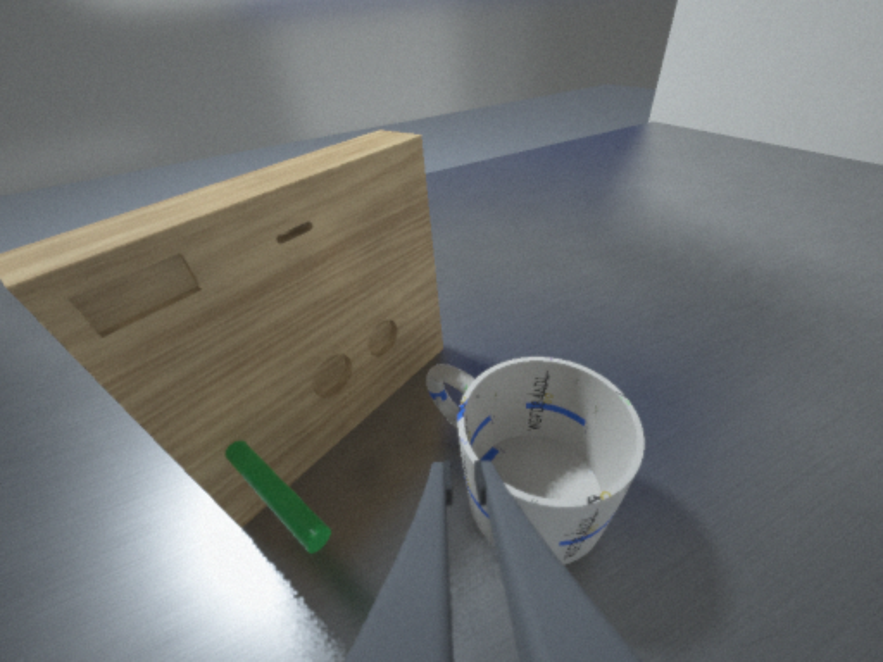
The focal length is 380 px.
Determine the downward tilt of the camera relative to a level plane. ~40°
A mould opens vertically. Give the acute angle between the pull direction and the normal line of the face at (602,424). ~88°
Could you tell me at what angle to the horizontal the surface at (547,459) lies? ~0°
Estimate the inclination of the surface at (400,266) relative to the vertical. ~0°
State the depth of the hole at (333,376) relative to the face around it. ~0.007 metres
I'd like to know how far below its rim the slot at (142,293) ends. ~0.005 metres
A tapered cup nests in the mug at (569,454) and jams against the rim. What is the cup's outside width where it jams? ~0.074 metres
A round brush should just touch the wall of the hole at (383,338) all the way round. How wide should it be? ~0.026 metres
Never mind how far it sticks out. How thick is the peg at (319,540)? ~0.011 metres
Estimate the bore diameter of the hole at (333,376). ~0.028 metres
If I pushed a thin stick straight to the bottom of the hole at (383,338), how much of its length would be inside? ~0.006 metres
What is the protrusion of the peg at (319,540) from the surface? ~0.069 metres
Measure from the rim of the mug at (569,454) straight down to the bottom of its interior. ~0.063 metres
